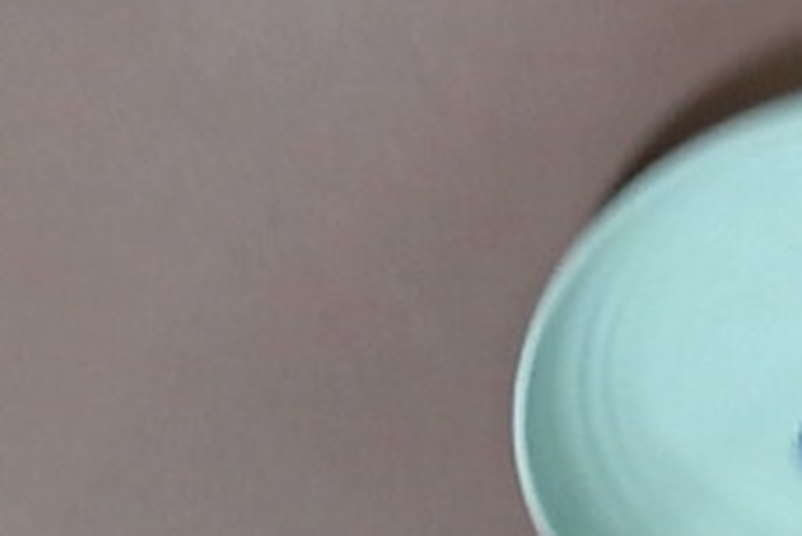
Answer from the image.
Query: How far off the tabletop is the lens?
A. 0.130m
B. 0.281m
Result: B. 0.281m
